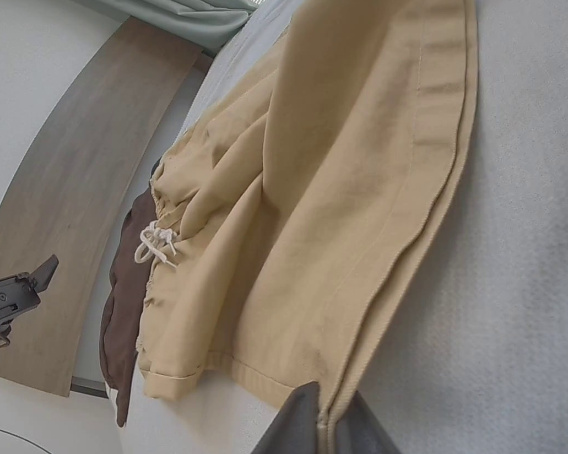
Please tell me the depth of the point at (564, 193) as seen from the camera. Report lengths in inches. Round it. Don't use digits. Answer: two inches
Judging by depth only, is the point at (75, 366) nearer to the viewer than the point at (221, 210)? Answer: no
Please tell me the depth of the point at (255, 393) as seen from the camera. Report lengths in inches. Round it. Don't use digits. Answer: five inches
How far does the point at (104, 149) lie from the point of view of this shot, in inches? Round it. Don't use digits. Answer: thirty-seven inches
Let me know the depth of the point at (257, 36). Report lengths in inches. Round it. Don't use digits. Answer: twenty-two inches
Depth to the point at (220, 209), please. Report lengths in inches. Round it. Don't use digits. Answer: nine inches
